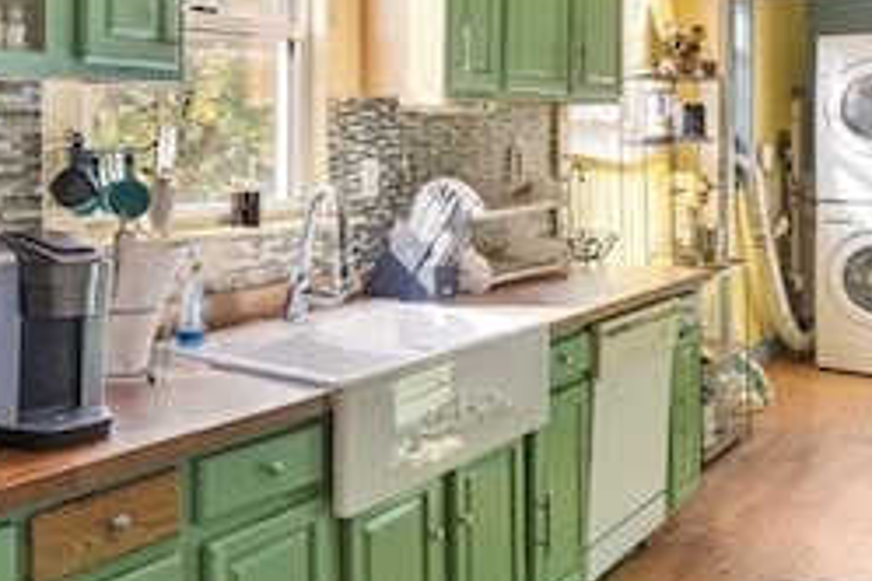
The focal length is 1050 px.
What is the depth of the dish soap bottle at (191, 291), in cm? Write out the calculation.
Endpoints: (191, 247), (191, 346)
Real size ≈ 21.9 cm
Apparent size = 346 − 247 = 99 px
Distance from the camera = focal length × real size ÷ apparent size = 1050 × 21.9 ÷ 99 = 232.3 cm
